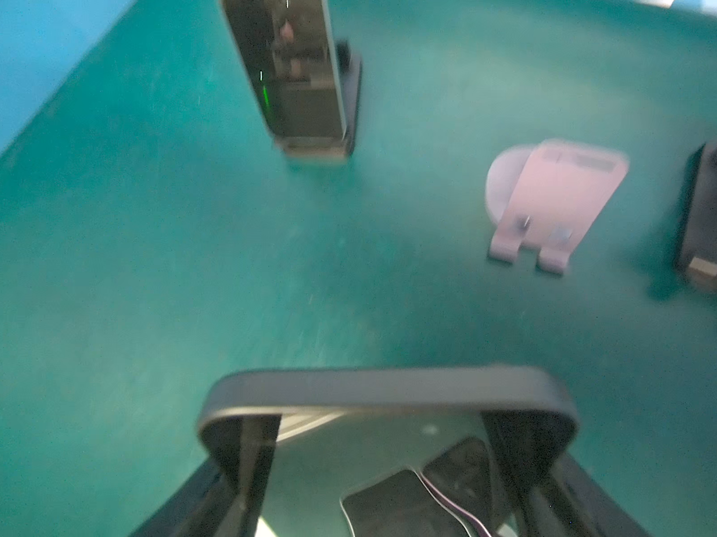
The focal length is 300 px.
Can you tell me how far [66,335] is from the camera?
11.05 inches

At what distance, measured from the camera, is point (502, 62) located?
10.77 inches

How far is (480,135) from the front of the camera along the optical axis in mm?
259

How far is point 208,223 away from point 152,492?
194 millimetres

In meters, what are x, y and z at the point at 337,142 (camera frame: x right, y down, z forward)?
(-0.018, -0.105, 0.262)

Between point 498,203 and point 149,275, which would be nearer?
point 498,203

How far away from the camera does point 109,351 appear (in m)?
0.27

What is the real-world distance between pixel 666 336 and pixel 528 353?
0.307 feet

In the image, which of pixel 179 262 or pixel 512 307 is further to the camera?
pixel 179 262

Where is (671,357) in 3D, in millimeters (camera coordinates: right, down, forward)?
(212, 57, 195)

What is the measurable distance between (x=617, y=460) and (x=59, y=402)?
409 millimetres

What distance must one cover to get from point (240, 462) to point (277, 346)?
0.18m

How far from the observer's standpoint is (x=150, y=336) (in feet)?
0.87

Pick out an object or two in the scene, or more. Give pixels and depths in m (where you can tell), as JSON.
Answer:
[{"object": "lilac stand", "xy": [555, 195], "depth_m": 0.191}, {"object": "phone", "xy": [388, 390]}]

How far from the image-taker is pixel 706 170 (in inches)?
8.38

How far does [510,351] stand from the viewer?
21.4cm

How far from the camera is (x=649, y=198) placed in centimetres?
22.0

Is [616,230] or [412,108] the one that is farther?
[412,108]
